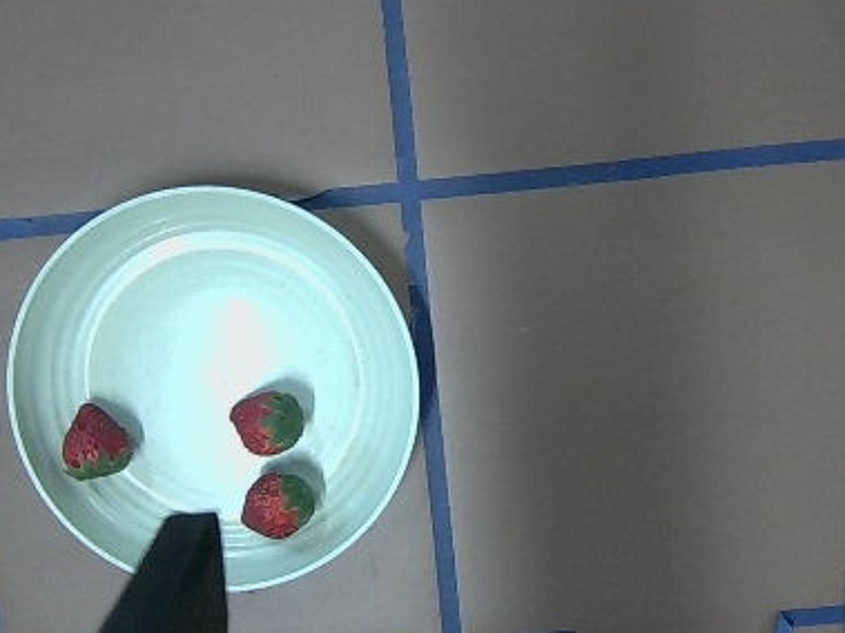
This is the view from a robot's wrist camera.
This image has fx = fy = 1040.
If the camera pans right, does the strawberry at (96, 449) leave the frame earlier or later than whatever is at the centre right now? earlier
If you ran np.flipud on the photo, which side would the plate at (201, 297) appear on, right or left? left
